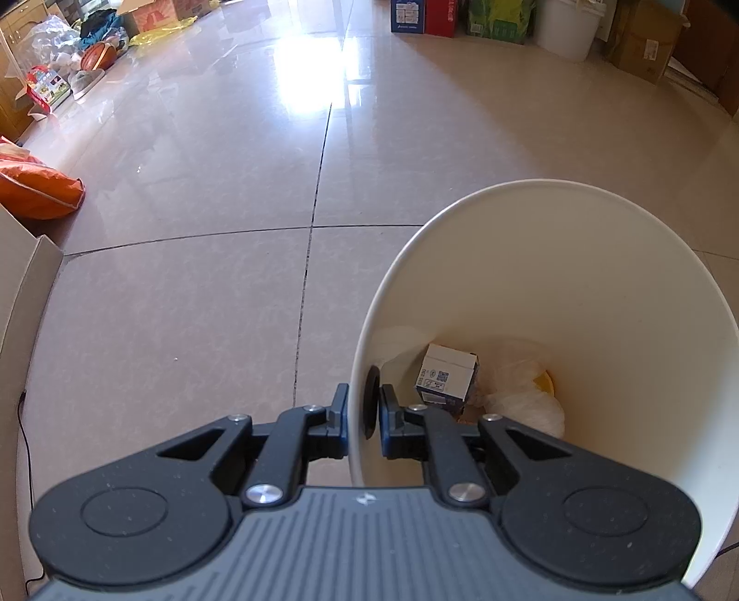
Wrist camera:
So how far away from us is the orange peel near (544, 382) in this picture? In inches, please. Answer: Roughly 9.8 in from the viewpoint.
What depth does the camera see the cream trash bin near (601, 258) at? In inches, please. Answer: It's 6.8 in away.
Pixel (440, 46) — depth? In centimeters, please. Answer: Its depth is about 76.1 cm.
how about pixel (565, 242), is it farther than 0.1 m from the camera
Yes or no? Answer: yes
